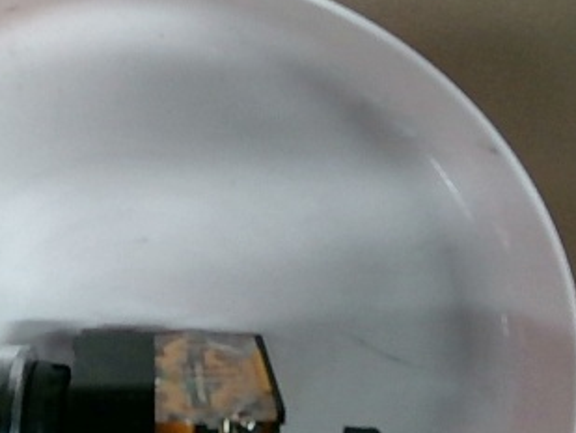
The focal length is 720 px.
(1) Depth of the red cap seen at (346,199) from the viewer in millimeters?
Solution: Red cap not found.
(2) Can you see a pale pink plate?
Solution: Yes.
